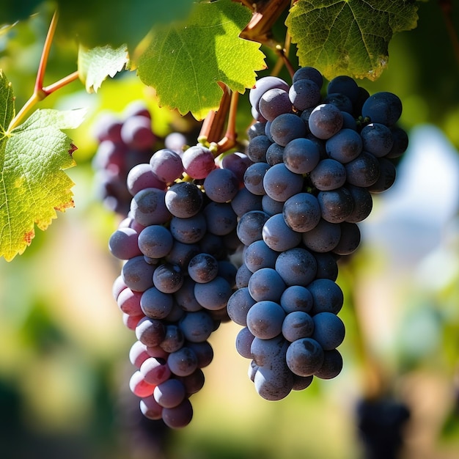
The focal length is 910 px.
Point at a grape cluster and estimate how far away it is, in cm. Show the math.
Pixel: (306, 219)
Endpoints: (271, 398), (336, 78)
Span in the image = sqrt((336 - 271)^2 + (398 - 78)^2) = 327 px
Physical span: about 13.2 cm
Depth = focal length * physical span / span in the image = 910 * 13.2 / 327 = 36.7 cm
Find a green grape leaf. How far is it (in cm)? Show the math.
Pixel: (100, 64)
Endpoints: (80, 76), (127, 48)
Span in the image = sqrt((127 - 80)^2 + (76 - 48)^2) = 55 px
Physical span: about 2.5 cm
Depth = focal length * physical span / span in the image = 910 * 2.5 / 55 = 41.4 cm
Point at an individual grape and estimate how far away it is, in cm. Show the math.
Pixel: (296, 266)
Endpoints: (277, 257), (314, 275)
Span in the image = sqrt((314 - 277)^2 + (275 - 257)^2) = 41 px
Physical span: about 1.6 cm
Depth = focal length * physical span / span in the image = 910 * 1.6 / 41 = 35.5 cm
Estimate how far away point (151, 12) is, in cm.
32.4
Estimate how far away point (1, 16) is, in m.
0.337
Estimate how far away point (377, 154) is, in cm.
37.2
